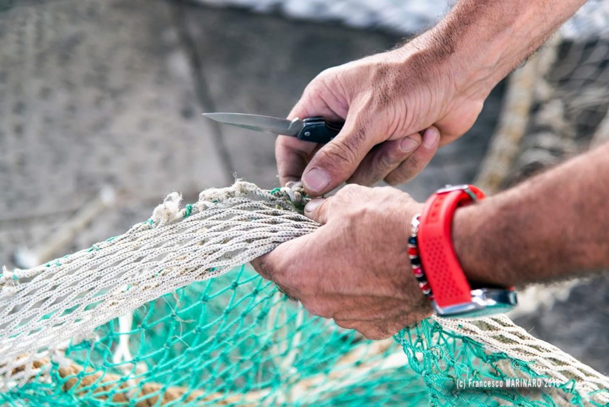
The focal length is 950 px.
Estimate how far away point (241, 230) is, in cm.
59.3
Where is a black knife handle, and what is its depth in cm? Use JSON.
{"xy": [318, 130], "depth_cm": 68.8}
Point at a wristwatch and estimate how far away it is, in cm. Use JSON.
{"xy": [446, 259], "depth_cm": 50.4}
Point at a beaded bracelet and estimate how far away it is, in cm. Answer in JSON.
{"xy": [418, 259], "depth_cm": 51.5}
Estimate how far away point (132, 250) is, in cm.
58.3
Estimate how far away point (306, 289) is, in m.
0.558
